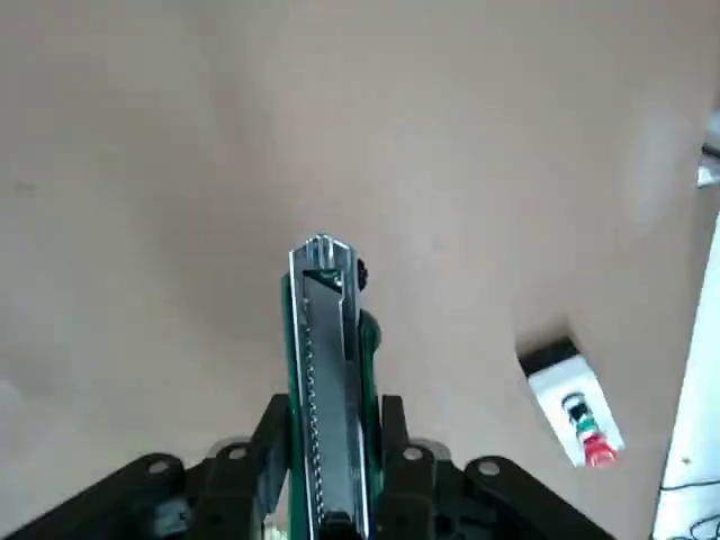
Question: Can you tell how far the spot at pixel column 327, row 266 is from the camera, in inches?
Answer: 5.5 in.

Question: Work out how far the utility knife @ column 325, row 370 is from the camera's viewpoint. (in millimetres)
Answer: 141 mm, roughly.

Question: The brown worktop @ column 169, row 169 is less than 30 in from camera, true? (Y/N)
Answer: Y.

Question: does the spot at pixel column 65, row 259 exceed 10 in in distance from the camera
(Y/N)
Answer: Y.

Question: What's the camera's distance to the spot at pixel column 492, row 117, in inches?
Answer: About 15.8 in from the camera.

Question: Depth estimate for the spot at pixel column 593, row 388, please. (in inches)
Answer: I'd say 20.0 in.

